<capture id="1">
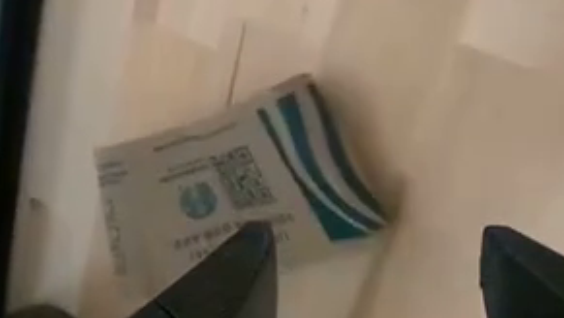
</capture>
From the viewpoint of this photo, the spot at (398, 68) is 198 mm away.
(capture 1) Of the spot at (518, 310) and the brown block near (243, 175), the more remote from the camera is the brown block near (243, 175).
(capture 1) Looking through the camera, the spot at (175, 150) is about 225 mm away.
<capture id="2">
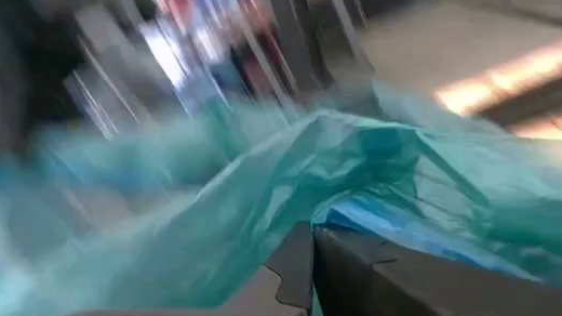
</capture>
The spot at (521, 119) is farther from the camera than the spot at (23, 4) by 294 mm.
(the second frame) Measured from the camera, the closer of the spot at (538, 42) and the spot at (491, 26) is the spot at (538, 42).
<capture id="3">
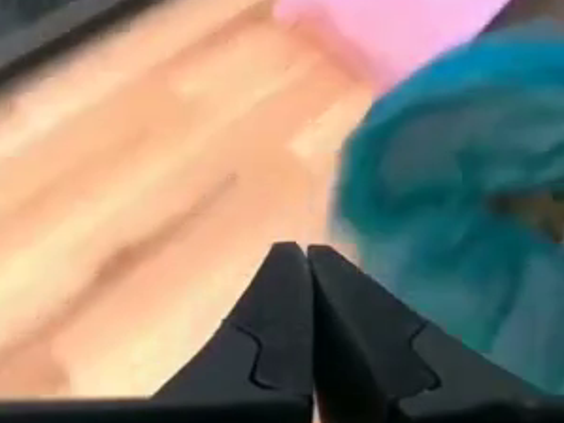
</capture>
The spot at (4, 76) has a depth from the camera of 471 mm.
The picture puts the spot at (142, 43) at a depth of 502 mm.
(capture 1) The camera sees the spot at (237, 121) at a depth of 212 mm.
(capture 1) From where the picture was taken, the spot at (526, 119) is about 179 mm away.
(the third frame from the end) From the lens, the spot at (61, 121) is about 290 mm away.
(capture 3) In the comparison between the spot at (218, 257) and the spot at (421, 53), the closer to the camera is the spot at (218, 257).
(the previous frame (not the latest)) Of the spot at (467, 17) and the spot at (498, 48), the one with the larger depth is the spot at (467, 17).
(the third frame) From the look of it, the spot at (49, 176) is 436 mm from the camera.
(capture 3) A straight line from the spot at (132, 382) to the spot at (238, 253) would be 108 mm long.
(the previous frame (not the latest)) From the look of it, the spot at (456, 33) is 2973 mm from the camera.
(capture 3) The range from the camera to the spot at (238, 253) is 425 mm.
